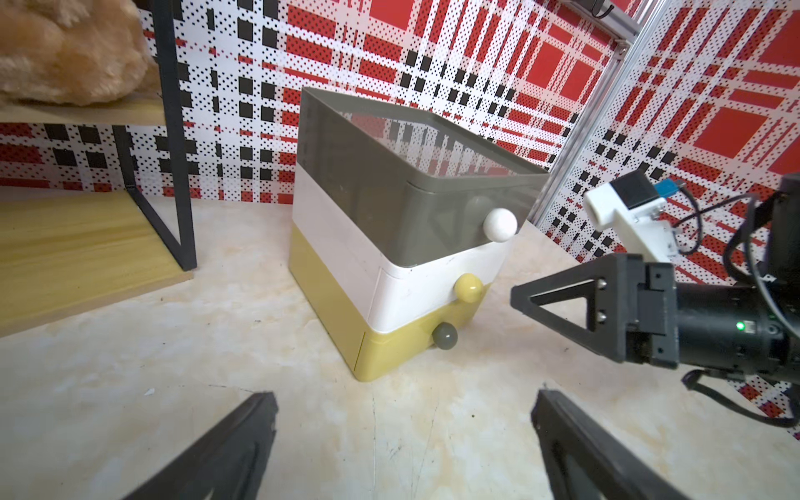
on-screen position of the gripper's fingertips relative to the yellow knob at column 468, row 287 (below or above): below
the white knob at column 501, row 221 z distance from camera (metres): 0.241
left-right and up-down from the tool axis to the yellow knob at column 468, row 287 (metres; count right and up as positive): (0.064, -0.072)
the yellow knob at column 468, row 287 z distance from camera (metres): 0.281
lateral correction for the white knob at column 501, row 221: right
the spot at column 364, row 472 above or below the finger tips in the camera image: below
